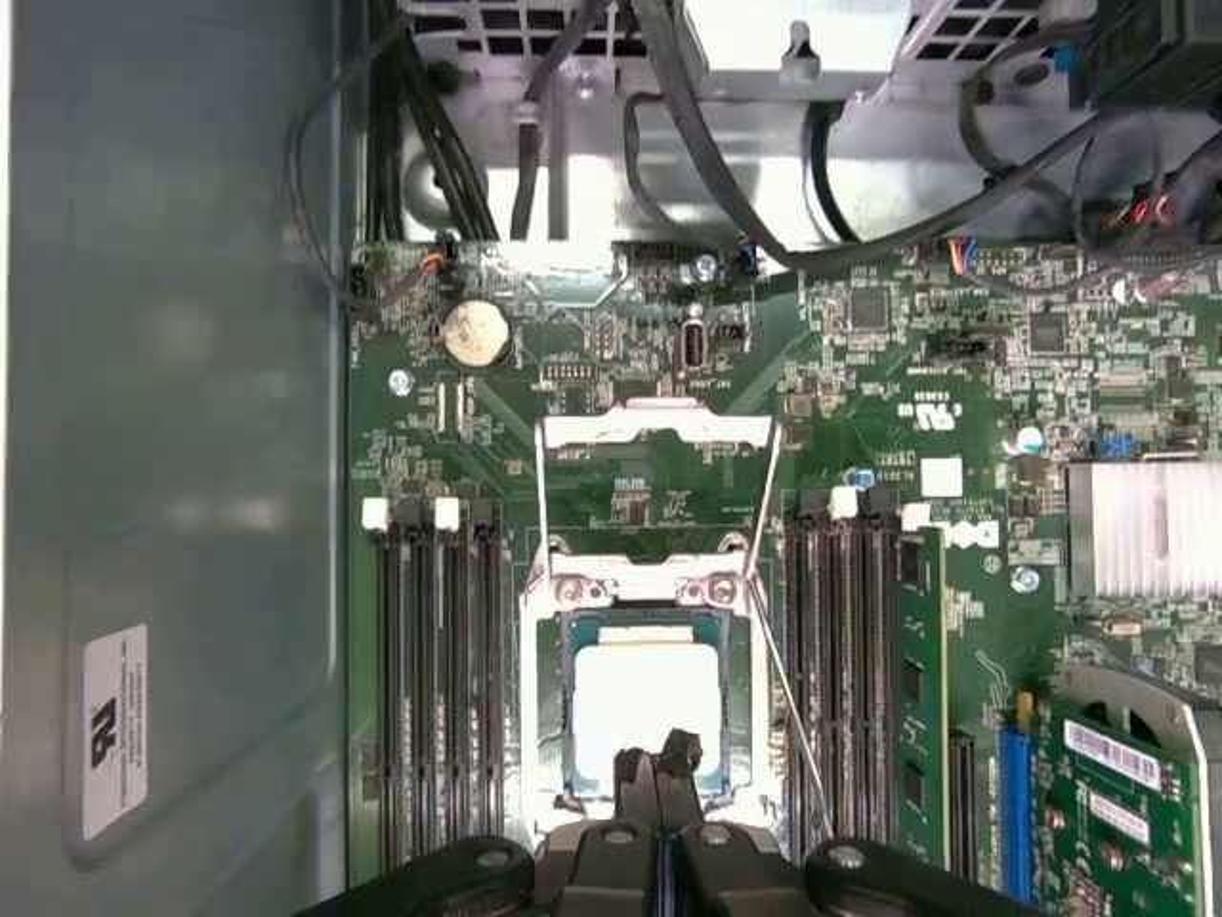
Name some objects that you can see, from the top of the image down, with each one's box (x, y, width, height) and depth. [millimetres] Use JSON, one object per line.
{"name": "black cable", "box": [510, 0, 99, 241], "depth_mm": 249}
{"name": "black cable", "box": [634, 0, 485, 273], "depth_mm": 167}
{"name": "black cable", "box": [959, 23, 133, 193], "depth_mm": 229}
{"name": "black cable", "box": [403, 31, 95, 210], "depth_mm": 244}
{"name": "black cable", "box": [810, 103, 51, 140], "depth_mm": 250}
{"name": "green computer motherboard", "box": [348, 243, 874, 670], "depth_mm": 229}
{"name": "silver metal heatsink", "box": [1067, 462, 155, 136], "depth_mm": 233}
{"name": "green expansion card", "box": [1033, 665, 189, 252], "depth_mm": 188}

